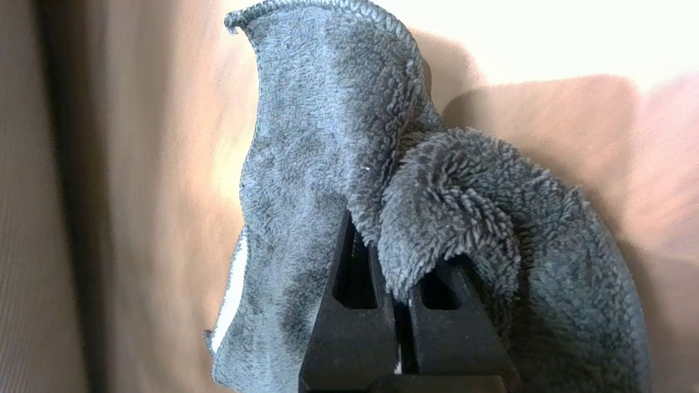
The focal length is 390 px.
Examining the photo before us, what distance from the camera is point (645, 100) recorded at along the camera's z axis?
0.094m

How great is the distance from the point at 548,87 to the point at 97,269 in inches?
11.30

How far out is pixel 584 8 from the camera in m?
0.096

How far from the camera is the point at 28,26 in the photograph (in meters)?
0.213

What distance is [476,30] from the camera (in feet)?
0.362

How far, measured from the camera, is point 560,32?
10.0 centimetres

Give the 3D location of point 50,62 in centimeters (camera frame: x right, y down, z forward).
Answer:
(-17.2, -7.7, 22.5)

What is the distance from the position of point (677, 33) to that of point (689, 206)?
4.2cm

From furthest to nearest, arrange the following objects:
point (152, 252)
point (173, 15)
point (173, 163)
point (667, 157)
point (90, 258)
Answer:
1. point (90, 258)
2. point (152, 252)
3. point (173, 163)
4. point (173, 15)
5. point (667, 157)

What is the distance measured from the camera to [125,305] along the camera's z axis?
26.1 centimetres

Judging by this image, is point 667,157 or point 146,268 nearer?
point 667,157

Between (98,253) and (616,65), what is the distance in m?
0.297

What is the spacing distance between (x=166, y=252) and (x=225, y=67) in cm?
11.8

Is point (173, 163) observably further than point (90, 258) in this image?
No

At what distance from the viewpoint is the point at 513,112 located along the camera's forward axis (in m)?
0.111

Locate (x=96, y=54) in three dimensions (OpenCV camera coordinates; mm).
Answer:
(-131, -73, 202)

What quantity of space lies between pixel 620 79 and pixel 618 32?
1.1cm

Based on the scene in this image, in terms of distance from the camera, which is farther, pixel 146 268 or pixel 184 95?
pixel 146 268

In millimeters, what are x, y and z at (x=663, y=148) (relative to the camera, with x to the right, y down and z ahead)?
(78, -12, 94)

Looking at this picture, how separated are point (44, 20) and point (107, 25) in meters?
0.059

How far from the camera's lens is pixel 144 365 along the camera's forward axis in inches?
10.50

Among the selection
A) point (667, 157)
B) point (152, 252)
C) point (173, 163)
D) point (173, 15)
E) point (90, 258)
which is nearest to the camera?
point (667, 157)

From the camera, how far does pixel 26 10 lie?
0.688 ft
